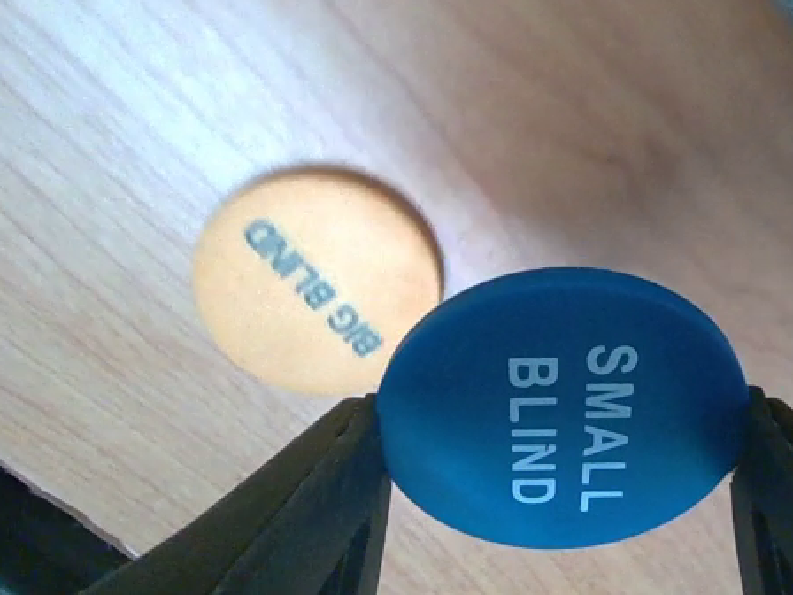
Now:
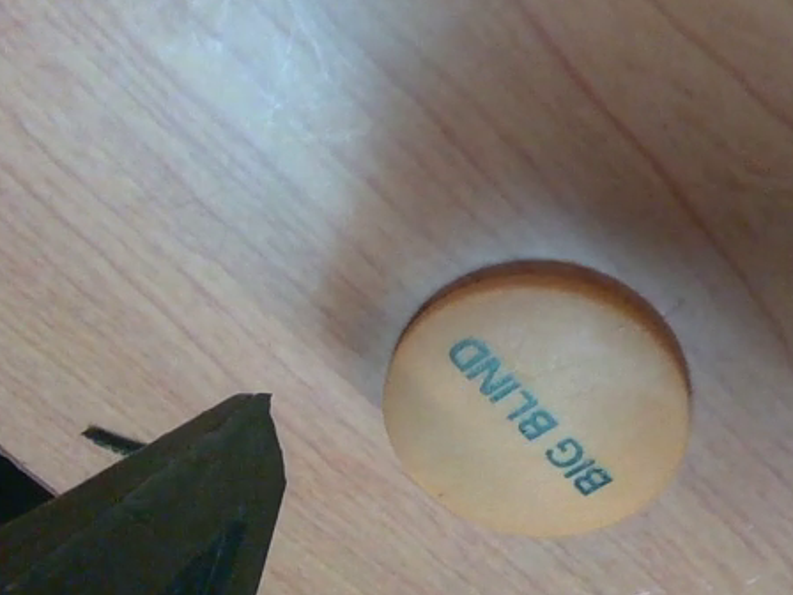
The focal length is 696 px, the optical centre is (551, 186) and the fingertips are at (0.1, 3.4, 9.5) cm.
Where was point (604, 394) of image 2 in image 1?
[371, 267]
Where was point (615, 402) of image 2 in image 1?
[380, 273]
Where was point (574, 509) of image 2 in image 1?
[353, 368]
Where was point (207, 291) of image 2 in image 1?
[37, 187]
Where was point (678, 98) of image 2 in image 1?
[417, 33]
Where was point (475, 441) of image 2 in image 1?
[270, 313]
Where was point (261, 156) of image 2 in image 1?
[85, 70]
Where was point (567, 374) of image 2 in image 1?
[341, 250]
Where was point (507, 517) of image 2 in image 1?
[300, 380]
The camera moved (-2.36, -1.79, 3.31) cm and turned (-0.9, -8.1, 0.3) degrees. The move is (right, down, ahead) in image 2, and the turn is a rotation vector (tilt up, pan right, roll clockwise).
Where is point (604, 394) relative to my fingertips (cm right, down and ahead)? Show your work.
In image 1: (371, 267)
Lens distortion: small
Corrected for the turn = (371, 267) rotated by (0.9, 8.1, -0.3) degrees = (474, 255)
Parallax in y = 255 - 394 = -139 px
Pixels from centre = 255 - 186 = 69 px
Depth = (focal length × move down - pixels from centre × move ahead) / parallax = (696 × (-1.79) - 69 × 3.31) / (-139) = (-1245.84 - 228.39) / (-139) = -1474.23 / (-139) = 10.6 cm
Right of the camera = (x - centre x) × depth / focal length = (604 - 551) × 10.6 / 696 = 0.8 cm
Down from the camera = (y - centre y) × depth / focal length = (394 - 186) × 10.6 / 696 = 3.2 cm
Offset = (right, down, depth) - fingertips = (0.8, 3.2, 10.6) - (0.1, 3.4, 9.5) = (0.7, -0.2, 1.1) cm
Between the fingers? maybe
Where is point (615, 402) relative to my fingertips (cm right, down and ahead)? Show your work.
In image 1: (380, 273)
Lens distortion: small
Corrected for the turn = (380, 273) rotated by (0.9, 8.1, -0.3) degrees = (482, 261)
Parallax in y = 261 - 402 = -141 px
Pixels from centre = 261 - 186 = 75 px
Depth = (focal length × move down - pixels from centre × move ahead) / parallax = (696 × (-1.79) - 75 × 3.31) / (-141) = (-1245.84 - 248.25) / (-141) = -1494.09 / (-141) = 10.6 cm
Right of the camera = (x - centre x) × depth / focal length = (615 - 551) × 10.6 / 696 = 1.0 cm
Down from the camera = (y - centre y) × depth / focal length = (402 - 186) × 10.6 / 696 = 3.3 cm
Offset = (right, down, depth) - fingertips = (1.0, 3.3, 10.6) - (0.1, 3.4, 9.5) = (0.9, -0.1, 1.1) cm
Between the fingers? maybe
